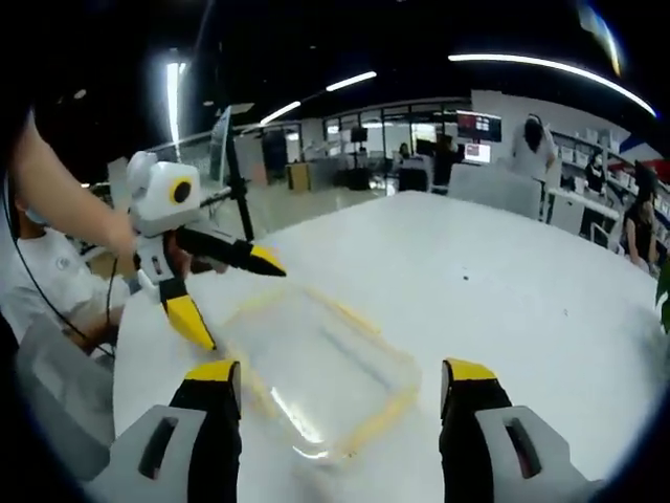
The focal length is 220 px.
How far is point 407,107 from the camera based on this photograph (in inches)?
165.08

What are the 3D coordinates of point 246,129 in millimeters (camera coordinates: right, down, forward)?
(-2254, -3160, 4444)

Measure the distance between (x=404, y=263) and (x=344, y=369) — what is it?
0.825 feet

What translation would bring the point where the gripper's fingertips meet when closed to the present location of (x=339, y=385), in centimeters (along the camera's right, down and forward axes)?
(-1.0, 7.6, 7.7)

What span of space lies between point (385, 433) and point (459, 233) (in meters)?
0.514

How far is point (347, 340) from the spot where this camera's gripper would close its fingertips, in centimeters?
14.2

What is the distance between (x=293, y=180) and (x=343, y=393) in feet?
16.747

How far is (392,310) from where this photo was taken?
0.989 ft

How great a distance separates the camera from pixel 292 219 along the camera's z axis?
3258mm

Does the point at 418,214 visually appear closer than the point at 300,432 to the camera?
No

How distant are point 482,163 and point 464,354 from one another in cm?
300.6

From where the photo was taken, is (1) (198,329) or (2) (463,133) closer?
(1) (198,329)

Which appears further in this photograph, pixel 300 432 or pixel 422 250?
pixel 422 250

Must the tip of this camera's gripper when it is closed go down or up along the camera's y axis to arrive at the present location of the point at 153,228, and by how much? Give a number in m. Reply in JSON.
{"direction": "up", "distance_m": 0.083}

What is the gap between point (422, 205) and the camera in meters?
0.765

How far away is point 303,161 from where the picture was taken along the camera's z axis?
487.8 centimetres

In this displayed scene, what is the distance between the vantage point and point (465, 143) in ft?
7.493

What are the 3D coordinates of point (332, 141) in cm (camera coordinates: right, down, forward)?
(-15.3, -288.5, 497.6)

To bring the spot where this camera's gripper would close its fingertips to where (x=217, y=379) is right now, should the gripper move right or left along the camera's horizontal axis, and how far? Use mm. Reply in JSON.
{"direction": "left", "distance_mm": 64}

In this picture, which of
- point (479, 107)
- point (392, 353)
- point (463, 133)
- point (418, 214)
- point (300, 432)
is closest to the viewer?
point (300, 432)

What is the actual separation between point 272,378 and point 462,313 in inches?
10.32

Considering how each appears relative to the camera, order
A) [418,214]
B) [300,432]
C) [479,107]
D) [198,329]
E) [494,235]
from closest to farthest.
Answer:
[198,329], [300,432], [494,235], [418,214], [479,107]

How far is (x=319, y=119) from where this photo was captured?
4.799 metres

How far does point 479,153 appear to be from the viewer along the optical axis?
7.319ft

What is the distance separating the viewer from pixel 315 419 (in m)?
0.170

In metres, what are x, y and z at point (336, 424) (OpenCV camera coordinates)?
(-0.002, 0.154, 0.164)

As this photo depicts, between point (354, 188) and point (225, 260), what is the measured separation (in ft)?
15.500
